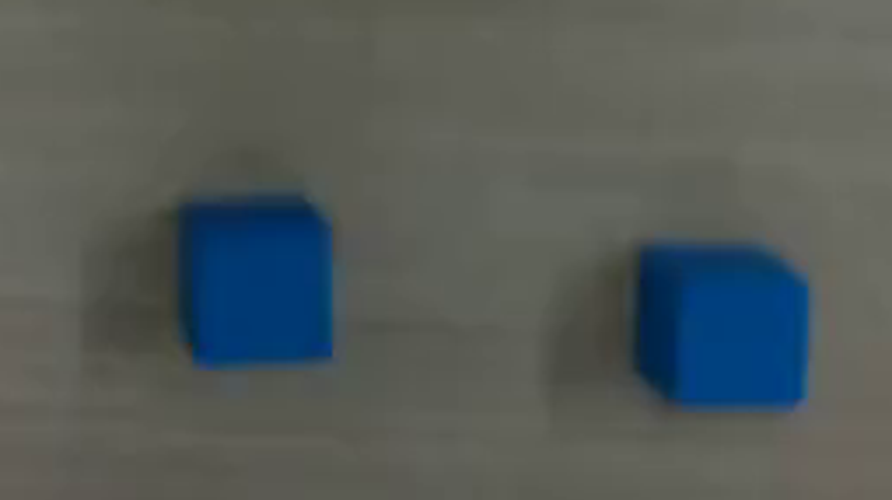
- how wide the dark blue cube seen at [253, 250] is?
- The width across the dark blue cube seen at [253, 250] works out to 2.7 centimetres.
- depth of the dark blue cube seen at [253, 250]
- The camera sees the dark blue cube seen at [253, 250] at a depth of 38.5 centimetres.
